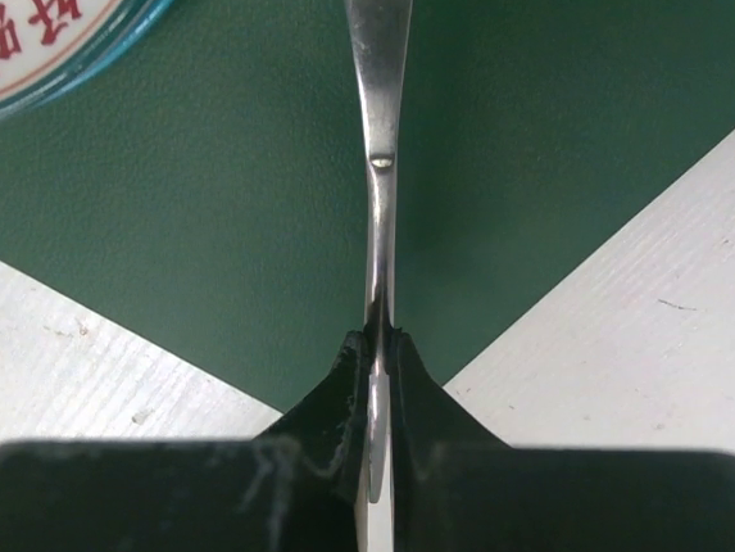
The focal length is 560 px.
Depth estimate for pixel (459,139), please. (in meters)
0.150 m

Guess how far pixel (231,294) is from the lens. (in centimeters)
18.1 cm

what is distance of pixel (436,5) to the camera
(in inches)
5.3 in

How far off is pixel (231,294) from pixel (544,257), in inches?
3.9 in

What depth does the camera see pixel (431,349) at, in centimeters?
18.9 cm

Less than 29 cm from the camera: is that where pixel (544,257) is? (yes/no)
yes

